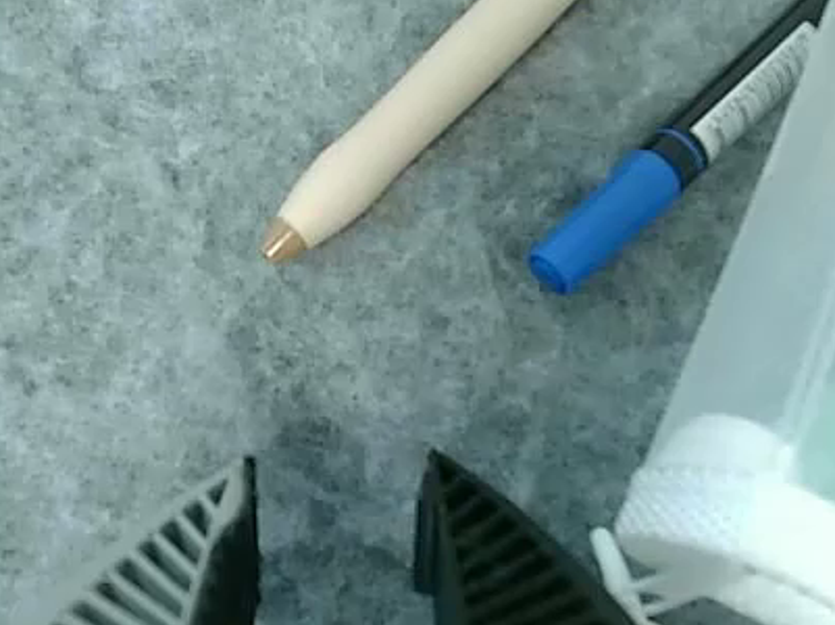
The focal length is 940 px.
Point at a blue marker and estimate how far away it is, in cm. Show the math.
Position in the image: (650, 180)
Edges: (541, 280), (817, 23)
Span in the image = √((817 − 541)² + (280 − 23)²) = 377 px
Real span ≈ 5.9 cm
Distance from the camera = focal length × real span / span in the image = 940 × 5.9 / 377 = 14.7 cm
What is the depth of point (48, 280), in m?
0.14
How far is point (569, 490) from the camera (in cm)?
14.0
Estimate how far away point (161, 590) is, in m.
0.10
